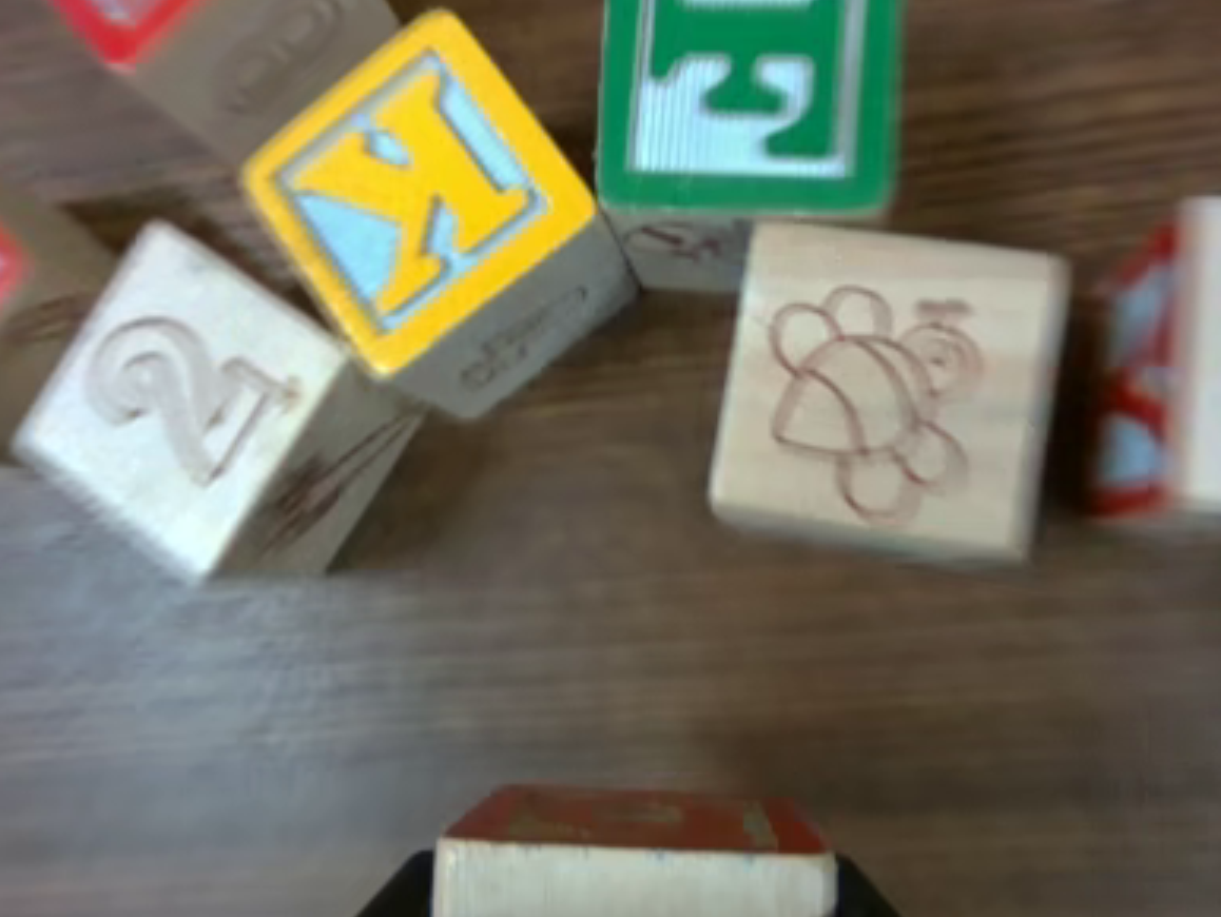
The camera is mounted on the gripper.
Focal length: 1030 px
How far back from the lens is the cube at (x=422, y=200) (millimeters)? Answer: 110 millimeters
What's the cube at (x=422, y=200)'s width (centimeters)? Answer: 3.0 centimeters
